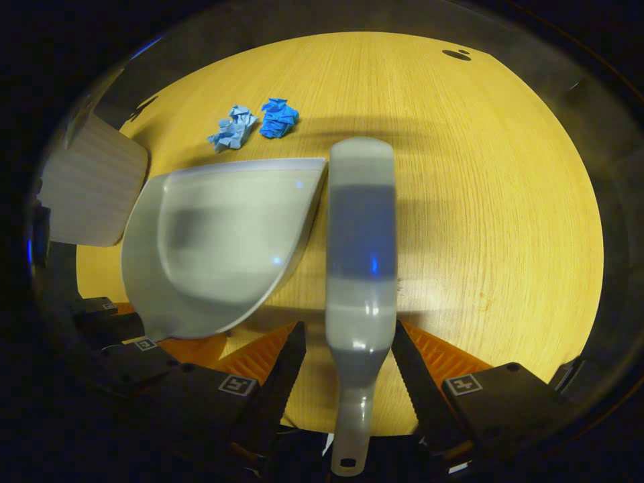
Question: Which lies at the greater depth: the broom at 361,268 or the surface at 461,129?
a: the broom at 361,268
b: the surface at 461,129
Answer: b: the surface at 461,129

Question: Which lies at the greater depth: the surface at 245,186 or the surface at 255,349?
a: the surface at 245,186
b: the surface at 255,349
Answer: a: the surface at 245,186

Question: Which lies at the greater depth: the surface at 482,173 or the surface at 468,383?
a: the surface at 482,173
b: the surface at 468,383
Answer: a: the surface at 482,173

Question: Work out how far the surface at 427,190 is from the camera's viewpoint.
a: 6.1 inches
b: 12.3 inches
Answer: a: 6.1 inches

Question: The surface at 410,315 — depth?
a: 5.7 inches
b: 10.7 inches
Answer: a: 5.7 inches

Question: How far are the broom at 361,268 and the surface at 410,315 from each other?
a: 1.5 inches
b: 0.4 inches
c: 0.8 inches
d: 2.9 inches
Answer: d: 2.9 inches

